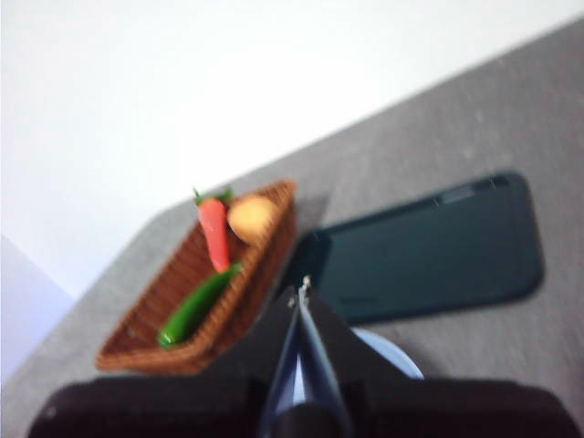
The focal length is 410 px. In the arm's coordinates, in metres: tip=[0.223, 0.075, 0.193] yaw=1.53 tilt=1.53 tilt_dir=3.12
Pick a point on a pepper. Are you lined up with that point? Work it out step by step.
Pepper: pixel (198, 305)
Spot straight below the gripper: below the image
Offset right in the image ≈ -0.215 m
Offset up in the image ≈ 0.314 m
Image right, in the arm's axes = (cos(yaw), sin(yaw)) = (cos(1.53), sin(1.53)) = (0.041, 0.999)
Image up, in the arm's axes = (-sin(yaw), cos(yaw)) = (-0.999, 0.041)
Move = offset right × image right + offset up × image up = -0.215 × (0.041, 0.999) + 0.314 × (-0.999, 0.041) = (-0.323, -0.202) m
Target = tip + move = (0.223, 0.075) + (-0.323, -0.202) = (-0.100, -0.127) m
Length of the move = √((-0.323)² + (-0.202)²) = 0.381 m
Lined up (within 0.02 m)? 0.381 ≥ 0.02, so no
